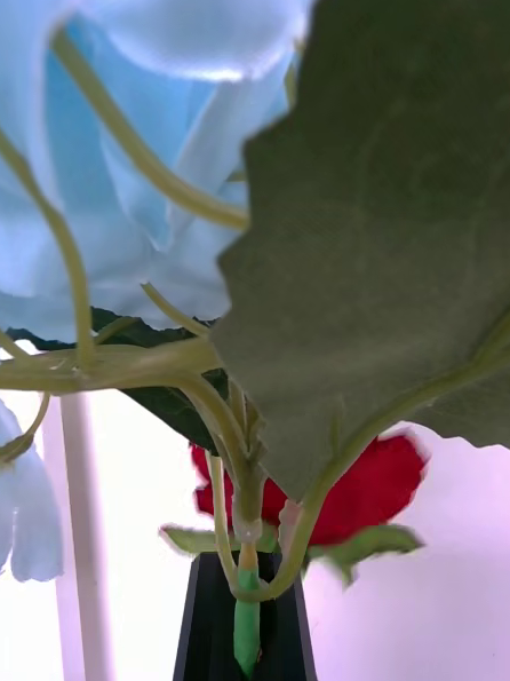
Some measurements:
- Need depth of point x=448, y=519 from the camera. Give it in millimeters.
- approximately 288 mm
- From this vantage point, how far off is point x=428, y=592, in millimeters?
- approximately 286 mm
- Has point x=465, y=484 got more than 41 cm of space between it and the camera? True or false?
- false
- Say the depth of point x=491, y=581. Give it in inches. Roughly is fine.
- approximately 11 in
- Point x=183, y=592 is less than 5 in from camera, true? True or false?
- false
